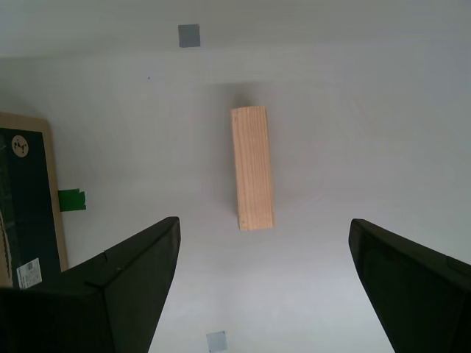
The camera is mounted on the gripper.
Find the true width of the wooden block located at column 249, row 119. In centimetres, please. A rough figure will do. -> 3 cm
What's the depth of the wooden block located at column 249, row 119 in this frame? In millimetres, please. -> 281 mm
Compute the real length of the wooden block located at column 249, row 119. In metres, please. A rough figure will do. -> 0.12 m
